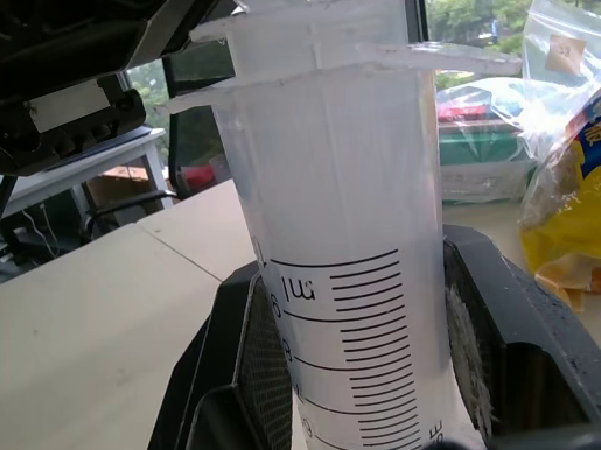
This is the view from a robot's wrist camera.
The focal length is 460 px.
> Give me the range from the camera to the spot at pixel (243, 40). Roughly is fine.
It's 7 cm away.
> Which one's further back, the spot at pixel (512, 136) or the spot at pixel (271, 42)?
The spot at pixel (512, 136), it's more distant.
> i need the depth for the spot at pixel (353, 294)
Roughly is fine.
Somewhere near 8 cm.
